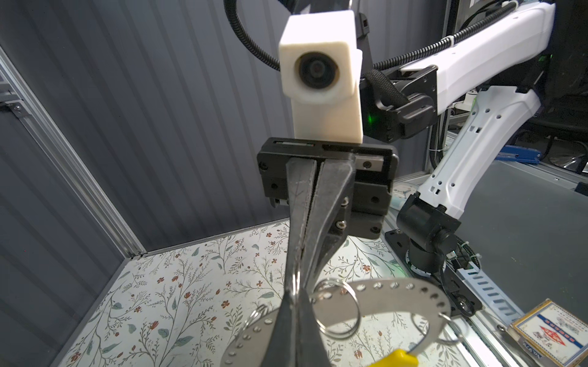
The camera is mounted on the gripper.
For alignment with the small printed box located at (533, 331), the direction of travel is right.
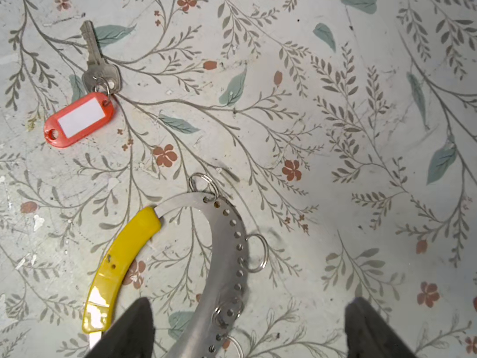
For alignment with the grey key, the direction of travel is left.
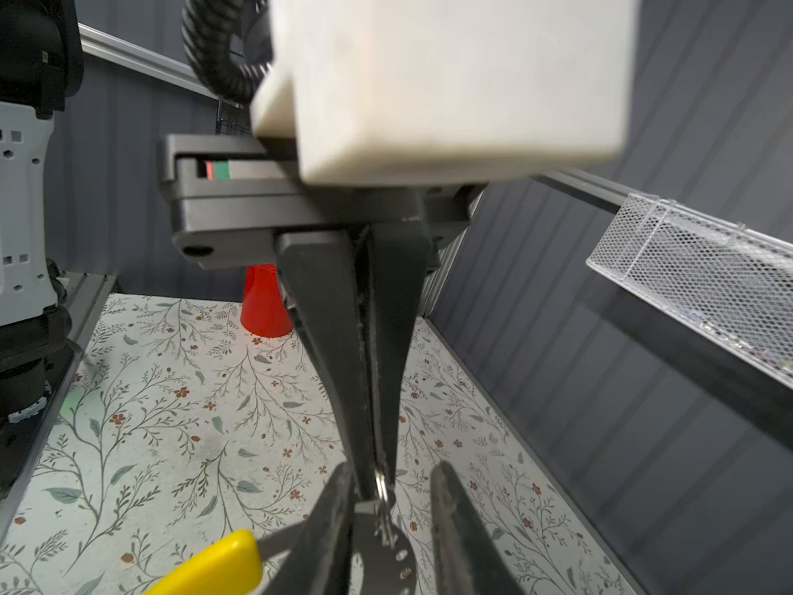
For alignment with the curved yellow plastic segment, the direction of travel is left.
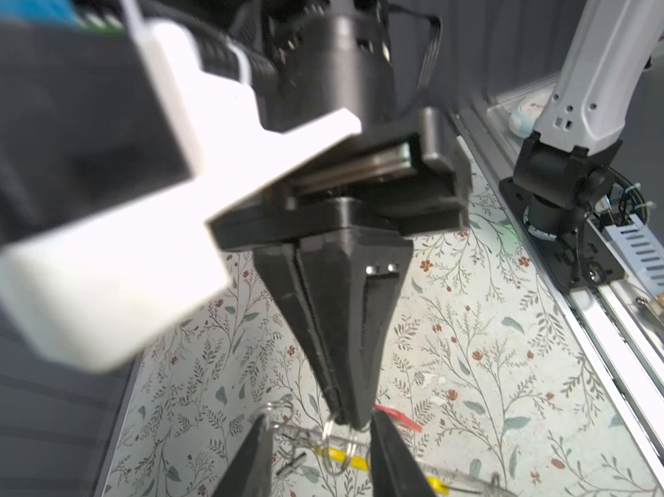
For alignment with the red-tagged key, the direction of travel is right.
